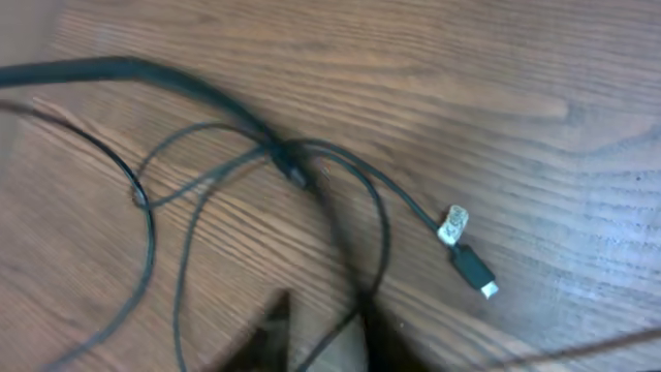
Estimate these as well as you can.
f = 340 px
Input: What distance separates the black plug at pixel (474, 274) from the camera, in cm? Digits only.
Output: 17.2
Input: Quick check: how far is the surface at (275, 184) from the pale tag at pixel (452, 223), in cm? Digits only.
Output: 11.7
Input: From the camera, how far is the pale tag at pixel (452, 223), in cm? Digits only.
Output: 18.3
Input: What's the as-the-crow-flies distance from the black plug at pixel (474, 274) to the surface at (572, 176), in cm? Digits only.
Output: 6.9
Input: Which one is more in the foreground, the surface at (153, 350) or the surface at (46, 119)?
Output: surface at (153, 350)
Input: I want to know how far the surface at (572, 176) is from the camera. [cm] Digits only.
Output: 16.7
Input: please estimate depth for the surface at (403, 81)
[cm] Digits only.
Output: 20.5
